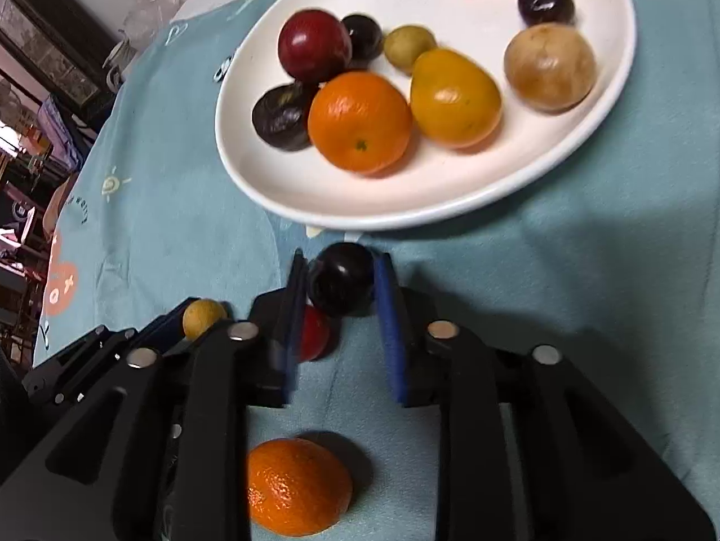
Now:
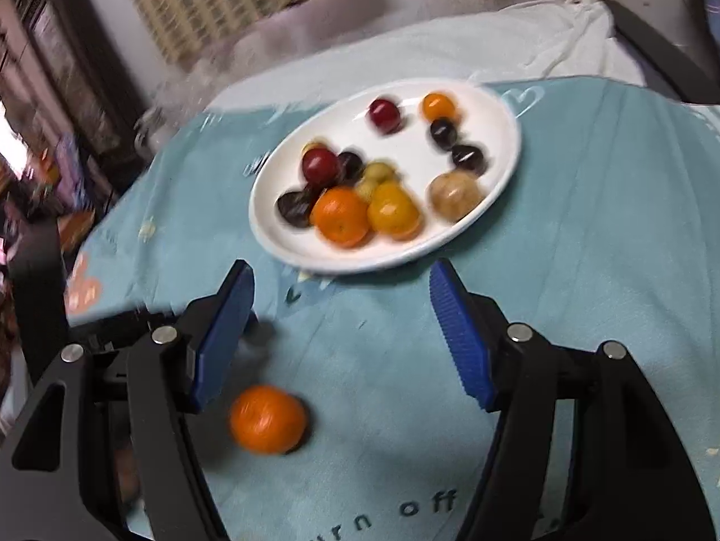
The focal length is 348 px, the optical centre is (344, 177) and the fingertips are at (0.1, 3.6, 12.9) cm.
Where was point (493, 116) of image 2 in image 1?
out of view
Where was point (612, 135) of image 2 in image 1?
out of view
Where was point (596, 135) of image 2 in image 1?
out of view
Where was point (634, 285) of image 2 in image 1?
out of view
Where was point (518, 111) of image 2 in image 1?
out of view
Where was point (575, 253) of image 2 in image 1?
out of view
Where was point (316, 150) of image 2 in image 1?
[301, 20]
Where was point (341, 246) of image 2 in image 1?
[367, 174]
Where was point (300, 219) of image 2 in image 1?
[293, 131]
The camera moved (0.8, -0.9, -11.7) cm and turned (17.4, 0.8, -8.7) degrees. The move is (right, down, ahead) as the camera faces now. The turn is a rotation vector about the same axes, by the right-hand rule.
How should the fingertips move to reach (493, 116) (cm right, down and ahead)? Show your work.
Same point in image 1: out of view, so can't triangulate
Estimated depth ≈ 29.4 cm
Right of the camera ≈ 13.6 cm
Down from the camera ≈ -5.6 cm
From the fingertips = (right, down, depth) - fingertips = (13.6, -5.6, 29.4) - (0.1, 3.6, 12.9) = (13.5, -9.2, 16.5) cm
Between the fingers? no
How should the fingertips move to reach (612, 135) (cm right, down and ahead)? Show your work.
Same point in image 1: out of view, so can't triangulate
Estimated depth ≈ 21.3 cm
Right of the camera ≈ 21.1 cm
Down from the camera ≈ -3.3 cm
From the fingertips = (right, down, depth) - fingertips = (21.1, -3.3, 21.3) - (0.1, 3.6, 12.9) = (21.0, -6.9, 8.4) cm
Between the fingers? no
